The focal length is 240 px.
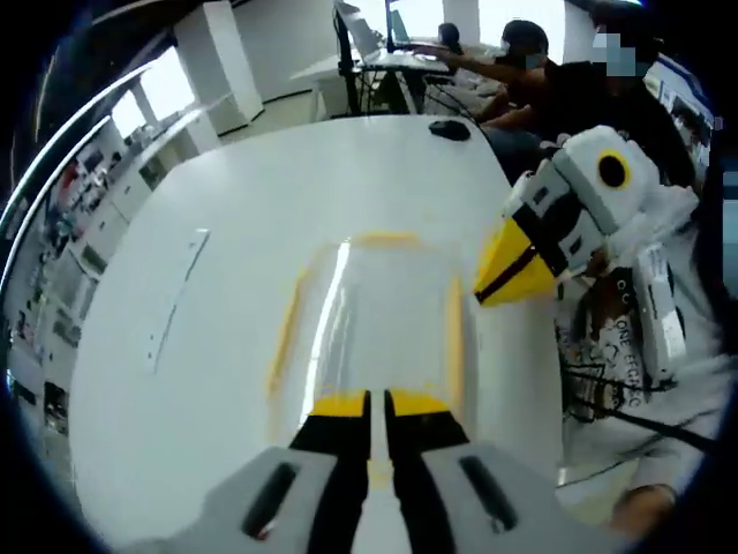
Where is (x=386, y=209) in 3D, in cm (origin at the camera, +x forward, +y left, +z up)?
(36.0, -1.9, 10.2)

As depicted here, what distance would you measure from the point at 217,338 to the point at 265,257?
0.456 ft

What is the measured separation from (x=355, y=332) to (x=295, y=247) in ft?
0.527

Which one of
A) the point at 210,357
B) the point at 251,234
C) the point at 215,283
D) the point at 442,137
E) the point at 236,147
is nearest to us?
the point at 210,357

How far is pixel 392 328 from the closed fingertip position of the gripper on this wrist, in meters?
0.137

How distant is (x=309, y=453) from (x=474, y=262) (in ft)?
0.944

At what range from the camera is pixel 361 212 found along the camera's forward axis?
0.361m

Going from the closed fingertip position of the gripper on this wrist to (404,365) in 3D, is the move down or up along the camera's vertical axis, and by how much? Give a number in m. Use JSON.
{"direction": "down", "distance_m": 0.040}

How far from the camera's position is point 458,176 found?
39.3 cm

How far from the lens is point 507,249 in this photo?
11.8cm

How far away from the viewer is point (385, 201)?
0.369 metres

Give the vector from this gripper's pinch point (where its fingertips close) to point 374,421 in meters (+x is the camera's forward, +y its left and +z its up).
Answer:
(0.083, -0.003, -0.091)

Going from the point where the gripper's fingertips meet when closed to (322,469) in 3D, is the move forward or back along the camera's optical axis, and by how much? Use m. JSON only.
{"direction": "back", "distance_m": 0.076}

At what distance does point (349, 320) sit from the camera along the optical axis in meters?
0.271

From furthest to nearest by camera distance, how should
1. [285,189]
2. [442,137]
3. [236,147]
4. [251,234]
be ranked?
[236,147] → [442,137] → [285,189] → [251,234]

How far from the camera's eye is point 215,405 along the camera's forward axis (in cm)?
22.3

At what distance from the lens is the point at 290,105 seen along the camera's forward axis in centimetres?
298.2

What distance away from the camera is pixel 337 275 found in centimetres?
30.6

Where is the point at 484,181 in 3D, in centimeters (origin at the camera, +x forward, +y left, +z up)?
(37.9, -19.8, 16.9)

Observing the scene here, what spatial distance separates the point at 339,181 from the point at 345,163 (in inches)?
2.54

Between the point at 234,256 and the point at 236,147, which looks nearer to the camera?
the point at 234,256

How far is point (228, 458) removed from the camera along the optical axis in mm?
185

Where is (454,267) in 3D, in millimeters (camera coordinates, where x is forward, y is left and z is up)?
(292, -101, 12)

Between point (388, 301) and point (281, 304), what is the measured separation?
13.4 cm

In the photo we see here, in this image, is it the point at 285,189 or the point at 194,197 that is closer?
the point at 285,189

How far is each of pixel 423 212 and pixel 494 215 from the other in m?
0.112

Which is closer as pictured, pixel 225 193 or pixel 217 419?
pixel 217 419
